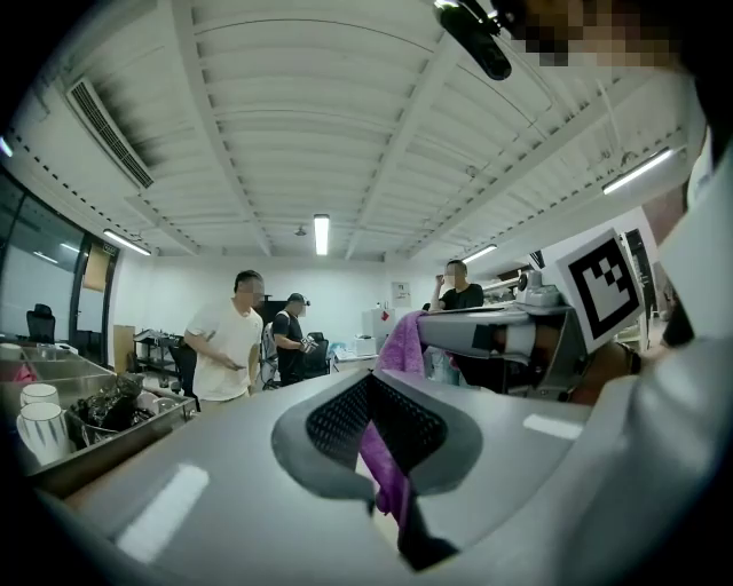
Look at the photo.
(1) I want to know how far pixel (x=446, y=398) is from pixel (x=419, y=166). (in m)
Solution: It comes to 2.40 m.
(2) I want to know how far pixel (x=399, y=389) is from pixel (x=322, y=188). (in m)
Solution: It comes to 2.44 m.
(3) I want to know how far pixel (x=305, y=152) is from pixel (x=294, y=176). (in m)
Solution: It comes to 0.37 m.
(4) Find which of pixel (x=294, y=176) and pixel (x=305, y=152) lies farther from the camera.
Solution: Looks like pixel (x=294, y=176).
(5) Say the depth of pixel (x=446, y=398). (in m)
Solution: Estimated at 0.07 m.
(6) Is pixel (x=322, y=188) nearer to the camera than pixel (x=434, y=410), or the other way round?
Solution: It's pixel (x=434, y=410).
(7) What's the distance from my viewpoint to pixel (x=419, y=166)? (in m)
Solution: That's 1.87 m.
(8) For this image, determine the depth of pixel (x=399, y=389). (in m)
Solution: The camera is 0.08 m from pixel (x=399, y=389).
